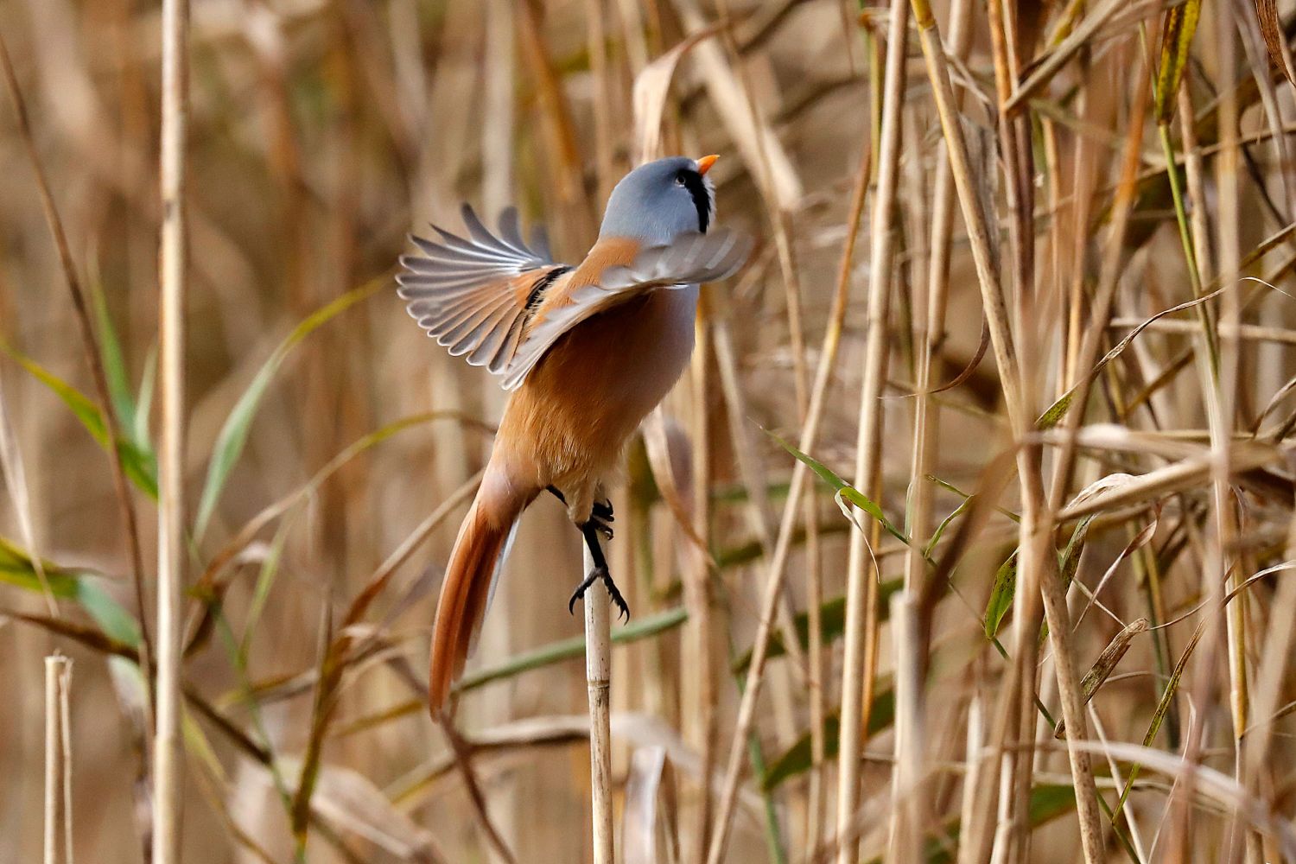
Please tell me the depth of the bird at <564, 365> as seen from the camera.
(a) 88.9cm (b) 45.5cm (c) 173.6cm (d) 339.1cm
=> b
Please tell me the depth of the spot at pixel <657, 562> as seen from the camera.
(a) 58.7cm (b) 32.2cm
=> a
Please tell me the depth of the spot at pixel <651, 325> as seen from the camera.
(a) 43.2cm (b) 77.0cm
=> a
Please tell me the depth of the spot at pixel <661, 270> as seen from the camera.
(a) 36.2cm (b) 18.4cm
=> a
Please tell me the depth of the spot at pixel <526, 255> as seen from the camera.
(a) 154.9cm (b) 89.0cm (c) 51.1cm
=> c
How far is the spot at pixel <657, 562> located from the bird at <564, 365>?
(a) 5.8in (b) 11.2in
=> a
